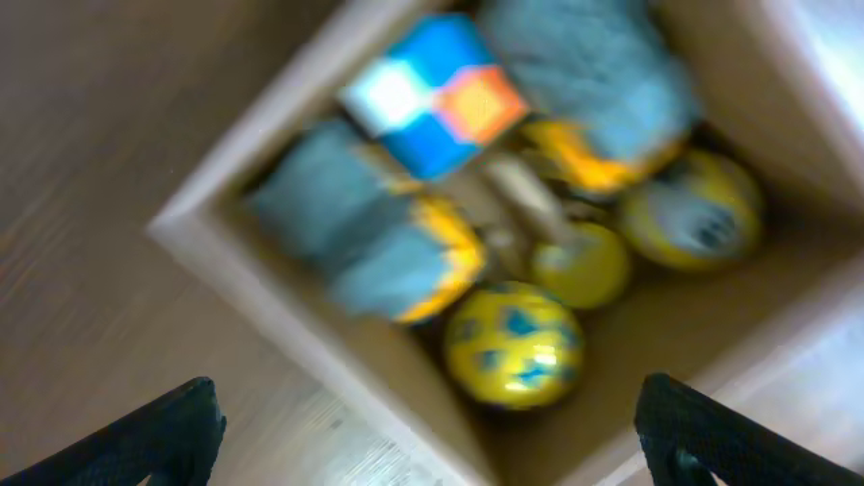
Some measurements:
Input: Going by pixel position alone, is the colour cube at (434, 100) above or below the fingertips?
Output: above
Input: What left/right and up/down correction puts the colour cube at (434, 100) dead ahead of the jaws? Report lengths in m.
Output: 0.001 metres right, then 0.046 metres up
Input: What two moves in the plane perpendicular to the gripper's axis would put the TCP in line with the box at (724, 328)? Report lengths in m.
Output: 0.123 metres right, then 0.040 metres down
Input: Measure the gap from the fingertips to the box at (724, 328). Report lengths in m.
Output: 0.151 metres
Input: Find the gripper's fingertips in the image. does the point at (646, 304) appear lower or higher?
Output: higher
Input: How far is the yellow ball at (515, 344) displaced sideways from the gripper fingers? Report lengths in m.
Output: 0.037 metres right
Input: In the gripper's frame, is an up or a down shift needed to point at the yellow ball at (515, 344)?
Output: down
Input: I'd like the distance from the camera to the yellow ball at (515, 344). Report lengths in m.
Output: 0.199 metres
